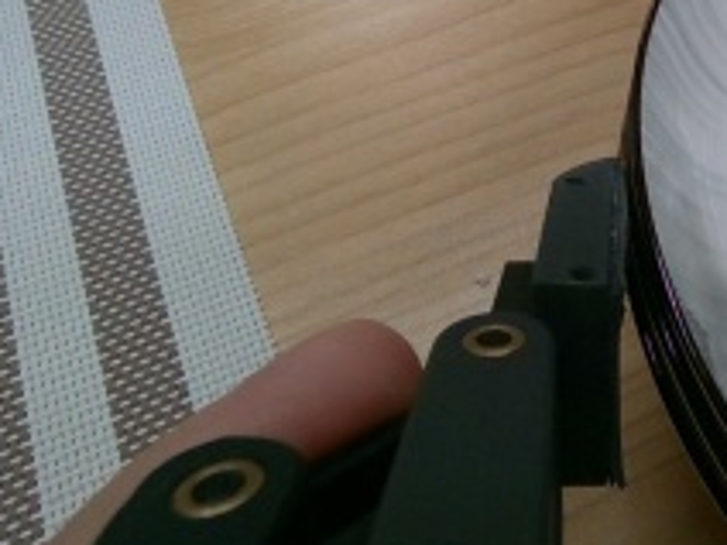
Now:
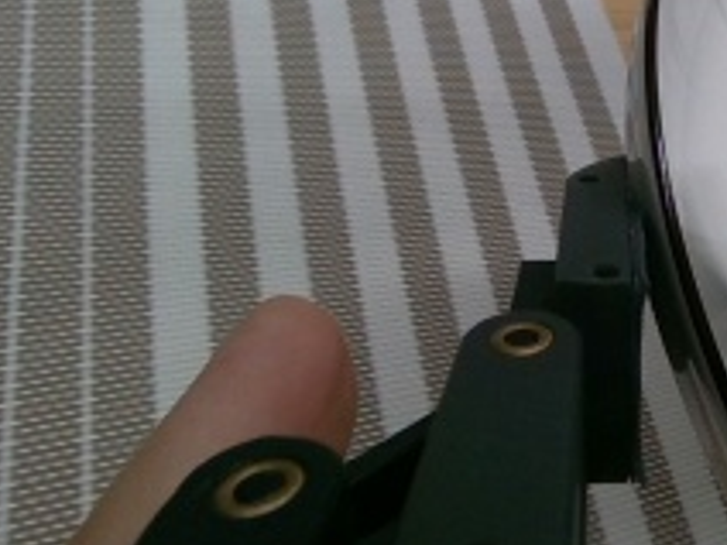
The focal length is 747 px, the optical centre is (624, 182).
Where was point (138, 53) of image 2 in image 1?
out of view
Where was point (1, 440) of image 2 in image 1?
out of view
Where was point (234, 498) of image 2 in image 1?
on the gripper
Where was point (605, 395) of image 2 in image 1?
on the gripper
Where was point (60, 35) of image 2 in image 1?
out of view
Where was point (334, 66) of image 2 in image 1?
out of view
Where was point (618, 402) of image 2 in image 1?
on the gripper
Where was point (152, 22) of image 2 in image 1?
out of view
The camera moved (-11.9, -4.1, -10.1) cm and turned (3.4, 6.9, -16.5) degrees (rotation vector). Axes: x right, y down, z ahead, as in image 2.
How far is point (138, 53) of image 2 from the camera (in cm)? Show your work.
In image 1: out of view, so can't triangulate
Depth ≈ 19.9 cm
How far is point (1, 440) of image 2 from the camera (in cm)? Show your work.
In image 1: out of view, so can't triangulate
Depth ≈ 14.4 cm
